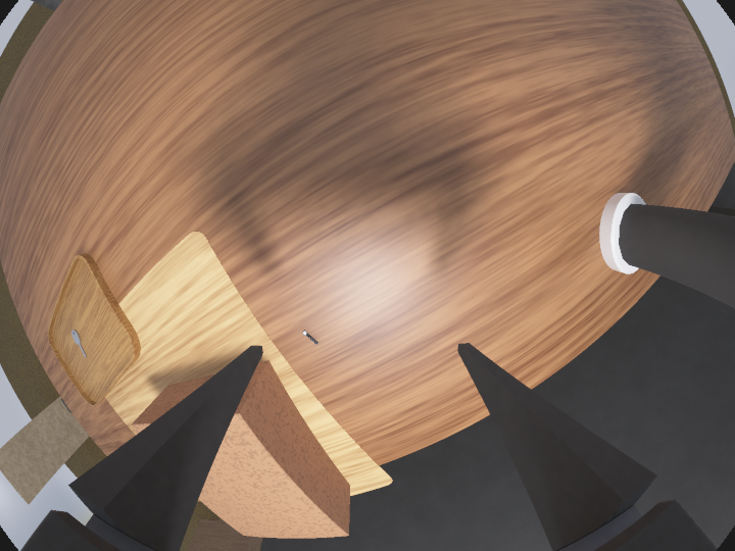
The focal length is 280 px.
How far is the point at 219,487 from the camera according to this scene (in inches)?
7.38

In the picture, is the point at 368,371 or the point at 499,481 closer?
the point at 368,371

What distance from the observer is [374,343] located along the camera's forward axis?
0.778 feet

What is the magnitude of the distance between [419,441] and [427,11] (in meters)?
0.439

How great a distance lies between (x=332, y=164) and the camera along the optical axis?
7.94 inches

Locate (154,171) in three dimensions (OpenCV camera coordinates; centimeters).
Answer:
(-20.2, -9.8, 19.5)

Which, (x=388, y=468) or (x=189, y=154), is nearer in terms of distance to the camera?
(x=189, y=154)

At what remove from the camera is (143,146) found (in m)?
0.188

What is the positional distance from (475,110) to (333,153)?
0.125 m

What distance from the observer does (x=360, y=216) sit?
21.2cm

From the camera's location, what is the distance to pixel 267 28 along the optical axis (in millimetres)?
167

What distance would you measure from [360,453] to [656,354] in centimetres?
73.4

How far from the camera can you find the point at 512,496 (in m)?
0.380

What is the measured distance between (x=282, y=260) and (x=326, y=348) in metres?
0.086

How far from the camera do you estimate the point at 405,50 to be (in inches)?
7.01

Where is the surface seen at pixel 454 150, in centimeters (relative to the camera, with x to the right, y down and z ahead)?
(7.0, -10.1, 20.0)

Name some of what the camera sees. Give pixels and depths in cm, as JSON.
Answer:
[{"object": "tray", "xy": [92, 331], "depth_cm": 22.8}, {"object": "bolt", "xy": [306, 334], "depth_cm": 23.0}, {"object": "box", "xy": [267, 465], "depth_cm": 17.6}]

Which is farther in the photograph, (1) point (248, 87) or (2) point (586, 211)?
(2) point (586, 211)
